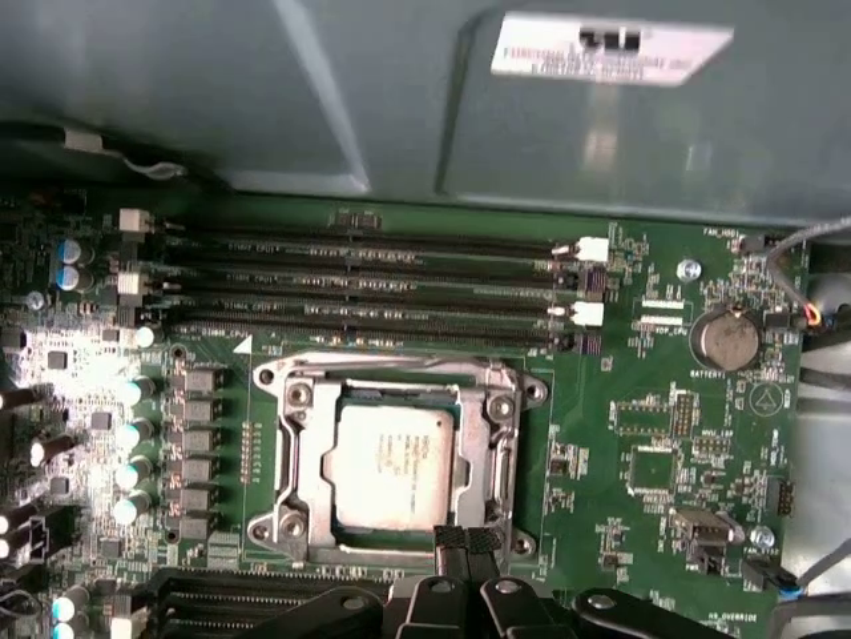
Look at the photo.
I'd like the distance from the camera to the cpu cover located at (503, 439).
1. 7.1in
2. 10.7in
1. 7.1in
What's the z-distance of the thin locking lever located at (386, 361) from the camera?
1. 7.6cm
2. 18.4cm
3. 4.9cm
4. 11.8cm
2. 18.4cm
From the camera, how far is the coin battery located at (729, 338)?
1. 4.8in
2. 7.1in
2. 7.1in
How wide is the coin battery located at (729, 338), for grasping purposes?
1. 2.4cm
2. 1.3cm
1. 2.4cm
